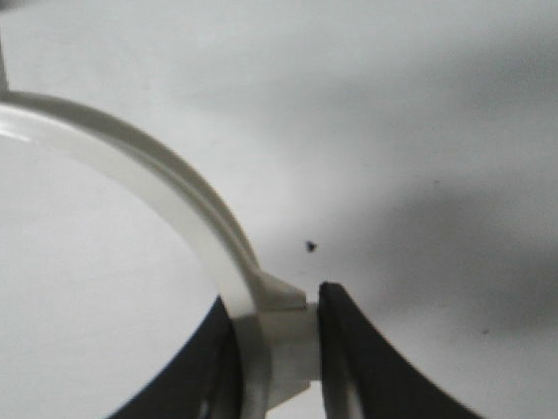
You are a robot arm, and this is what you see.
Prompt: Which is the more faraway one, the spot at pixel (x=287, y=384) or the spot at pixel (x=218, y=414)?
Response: The spot at pixel (x=287, y=384) is further.

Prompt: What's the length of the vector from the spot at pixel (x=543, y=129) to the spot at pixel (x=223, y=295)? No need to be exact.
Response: My estimate is 162 mm.

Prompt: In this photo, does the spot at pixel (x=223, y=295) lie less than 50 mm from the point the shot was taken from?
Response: No.

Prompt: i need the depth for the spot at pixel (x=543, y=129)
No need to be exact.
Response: Somewhere near 200 mm.

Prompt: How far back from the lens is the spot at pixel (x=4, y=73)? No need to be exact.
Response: 110 mm.

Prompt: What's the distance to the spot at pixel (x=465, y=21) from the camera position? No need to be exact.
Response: I'd estimate 194 mm.

